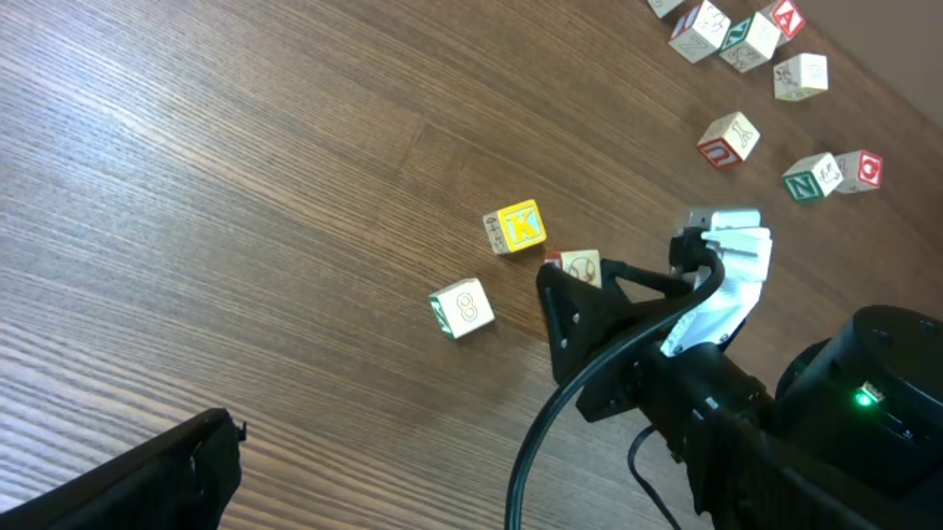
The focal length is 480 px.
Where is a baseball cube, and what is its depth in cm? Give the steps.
Position in the image: (463, 311)
Edges: (451, 286), (472, 330)
Size in the image = √((472 − 451)² + (330 − 286)²) = 49 px
Actual size ≈ 3.1 cm
Depth = focal length × actual size ÷ size in the image = 480 × 3.1 ÷ 49 = 30.4 cm
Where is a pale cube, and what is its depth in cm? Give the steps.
Position in the image: (800, 74)
Edges: (800, 55), (800, 99)
Size in the image = 99 − 55 = 44 px
Actual size ≈ 3.7 cm
Depth = focal length × actual size ÷ size in the image = 480 × 3.7 ÷ 44 = 40.4 cm
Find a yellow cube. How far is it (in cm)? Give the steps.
Position in the image: (516, 223)
Edges: (488, 236), (540, 219)
Size in the image = √((540 − 488)² + (236 − 219)²) = 55 px
Actual size ≈ 3.8 cm
Depth = focal length × actual size ÷ size in the image = 480 × 3.8 ÷ 55 = 33.2 cm
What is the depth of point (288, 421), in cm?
30.1
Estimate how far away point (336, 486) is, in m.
0.309
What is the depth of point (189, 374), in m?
0.285
